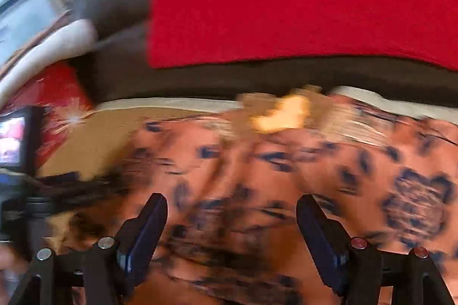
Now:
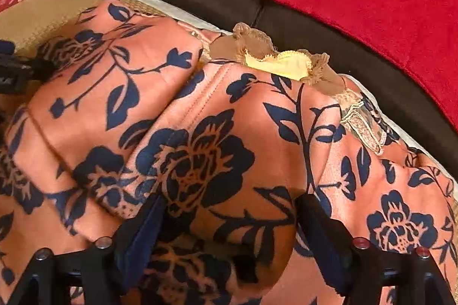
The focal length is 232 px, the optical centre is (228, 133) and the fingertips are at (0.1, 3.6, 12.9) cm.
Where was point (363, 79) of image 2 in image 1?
[362, 79]
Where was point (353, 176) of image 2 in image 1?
[355, 178]
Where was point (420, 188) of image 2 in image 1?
[430, 154]
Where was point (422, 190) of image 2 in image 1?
[432, 155]
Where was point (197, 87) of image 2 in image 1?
[226, 166]
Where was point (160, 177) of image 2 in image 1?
[214, 229]
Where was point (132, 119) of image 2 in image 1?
[192, 203]
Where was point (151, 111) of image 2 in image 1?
[200, 195]
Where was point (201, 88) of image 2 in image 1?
[229, 166]
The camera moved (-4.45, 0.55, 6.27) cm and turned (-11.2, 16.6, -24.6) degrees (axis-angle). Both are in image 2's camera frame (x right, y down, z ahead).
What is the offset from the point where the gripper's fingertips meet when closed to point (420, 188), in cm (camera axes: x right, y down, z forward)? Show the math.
In image 1: (430, 154)
Lens distortion: large, but it mostly cancels out here
Corrected for the turn = (430, 154) rotated by (11.2, -16.6, 24.6) degrees = (319, 164)
Shift in x = 319 - 420 = -101 px
Pixels from centre = 319 - 228 = 91 px
Depth = (focal length * move right - pixels from centre * move ahead) / shift = (232 * (-4.45) - 91 * 6.27) / (-101) = (-1032.4 - 570.57) / (-101) = -1602.97 / (-101) = 15.9 cm
Right of the camera: about 18.3 cm
Down from the camera: about 5.3 cm
Offset = (right, down, depth) - fingertips = (18.3, 5.3, 15.9) - (0.1, 3.6, 12.9) = (18.2, 1.7, 3.0) cm
Would the fingertips close on that exact spot? no
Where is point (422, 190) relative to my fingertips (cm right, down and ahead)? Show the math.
In image 1: (432, 155)
Lens distortion: too large to triangulate
Depth: about 16.0 cm
Right of the camera: about 18.8 cm
Down from the camera: about 5.6 cm
Offset = (right, down, depth) - fingertips = (18.8, 5.6, 16.0) - (0.1, 3.6, 12.9) = (18.7, 2.0, 3.1) cm
Would the fingertips close on that exact spot? no
